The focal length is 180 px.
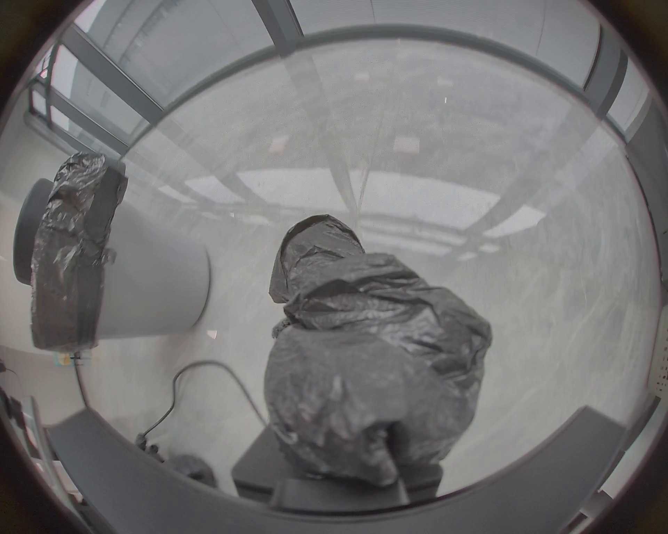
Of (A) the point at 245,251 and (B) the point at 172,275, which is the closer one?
(B) the point at 172,275

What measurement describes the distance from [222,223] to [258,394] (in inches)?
11.31

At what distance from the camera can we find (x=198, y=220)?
12.52 inches

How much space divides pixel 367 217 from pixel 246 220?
19.6 cm

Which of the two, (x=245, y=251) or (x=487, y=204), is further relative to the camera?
(x=245, y=251)

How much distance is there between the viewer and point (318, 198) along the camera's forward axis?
25.1 cm

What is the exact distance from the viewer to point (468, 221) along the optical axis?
0.193 m

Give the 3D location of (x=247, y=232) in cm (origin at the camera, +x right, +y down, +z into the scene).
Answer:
(-13.8, -5.6, 27.1)

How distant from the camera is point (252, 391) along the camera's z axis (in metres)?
0.215

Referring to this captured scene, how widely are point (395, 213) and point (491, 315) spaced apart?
17.1 centimetres

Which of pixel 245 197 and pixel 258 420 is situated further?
pixel 245 197

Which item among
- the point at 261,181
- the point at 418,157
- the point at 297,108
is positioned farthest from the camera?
the point at 297,108

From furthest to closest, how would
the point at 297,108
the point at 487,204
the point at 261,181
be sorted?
the point at 297,108 > the point at 261,181 > the point at 487,204

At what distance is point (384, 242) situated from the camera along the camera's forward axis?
0.214m

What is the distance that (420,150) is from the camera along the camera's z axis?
23.1 centimetres

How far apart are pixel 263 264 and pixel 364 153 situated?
0.750 feet

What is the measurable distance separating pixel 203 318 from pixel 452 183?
17.28 inches

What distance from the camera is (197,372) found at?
24.4 centimetres

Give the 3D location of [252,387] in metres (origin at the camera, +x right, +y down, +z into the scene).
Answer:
(-0.116, 0.171, 0.216)

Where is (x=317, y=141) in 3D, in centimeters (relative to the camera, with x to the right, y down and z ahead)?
(-2.8, -22.4, 28.3)

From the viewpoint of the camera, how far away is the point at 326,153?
0.884ft

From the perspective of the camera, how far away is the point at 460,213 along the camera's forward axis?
19.8 cm

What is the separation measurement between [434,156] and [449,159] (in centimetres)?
2.3
